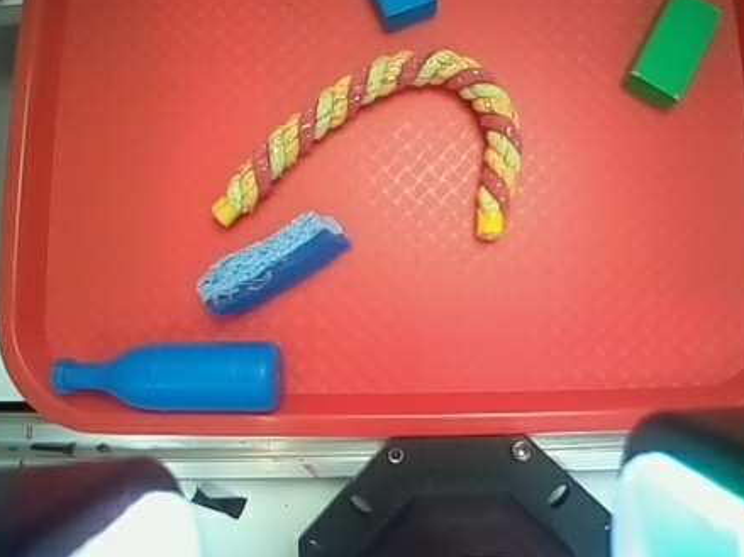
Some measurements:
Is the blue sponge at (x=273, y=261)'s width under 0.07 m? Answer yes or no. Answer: Yes
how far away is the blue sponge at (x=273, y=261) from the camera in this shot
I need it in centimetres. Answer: 25.7 cm
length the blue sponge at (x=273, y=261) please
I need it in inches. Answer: 2.8 in
